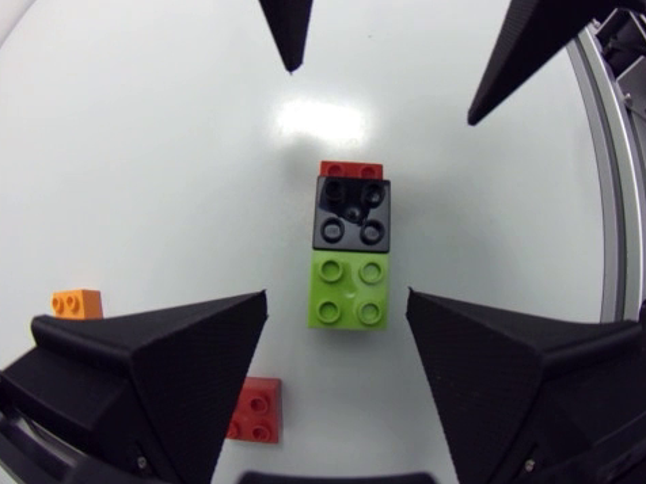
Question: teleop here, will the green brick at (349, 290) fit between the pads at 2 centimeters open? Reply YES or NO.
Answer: NO

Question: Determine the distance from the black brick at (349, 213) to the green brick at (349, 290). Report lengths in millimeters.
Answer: That's roughly 31 millimeters.

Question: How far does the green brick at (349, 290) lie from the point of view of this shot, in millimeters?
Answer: Around 119 millimeters.

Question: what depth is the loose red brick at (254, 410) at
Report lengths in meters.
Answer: Roughly 0.122 meters from the viewpoint.

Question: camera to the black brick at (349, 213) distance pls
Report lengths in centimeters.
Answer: Around 12.6 centimeters.

